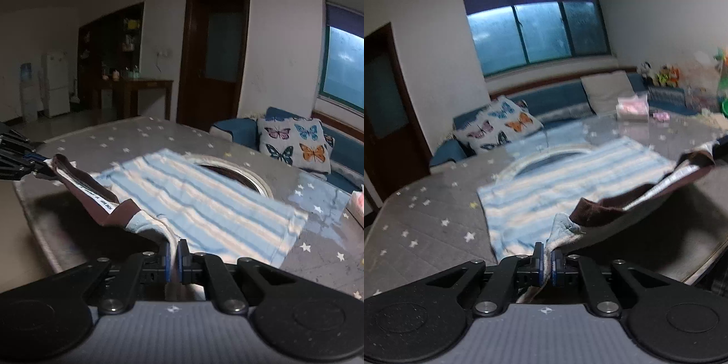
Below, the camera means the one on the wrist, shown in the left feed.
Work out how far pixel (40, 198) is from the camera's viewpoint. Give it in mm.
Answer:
Approximately 366 millimetres.
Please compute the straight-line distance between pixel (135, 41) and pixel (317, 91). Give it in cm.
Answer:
Approximately 275 centimetres.
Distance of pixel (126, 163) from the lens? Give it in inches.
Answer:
Approximately 20 inches.
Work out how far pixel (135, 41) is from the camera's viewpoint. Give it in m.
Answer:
Approximately 2.77 metres.
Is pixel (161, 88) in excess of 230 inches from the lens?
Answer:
No.
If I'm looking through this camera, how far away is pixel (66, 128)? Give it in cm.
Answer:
Approximately 298 centimetres.
